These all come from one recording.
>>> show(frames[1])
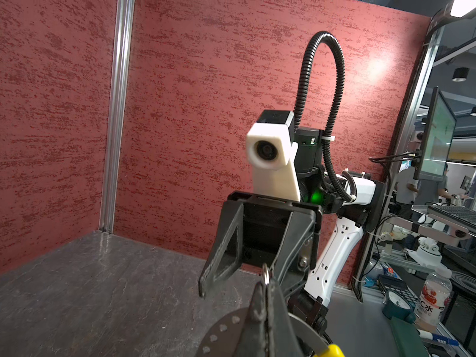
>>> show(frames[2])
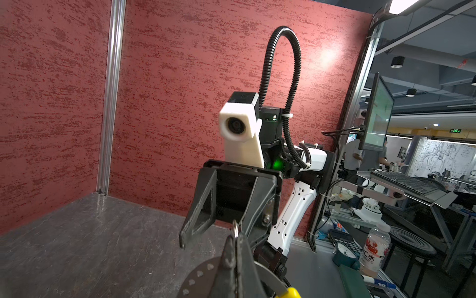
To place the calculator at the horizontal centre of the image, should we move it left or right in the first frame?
Left.
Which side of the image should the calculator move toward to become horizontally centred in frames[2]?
Left.
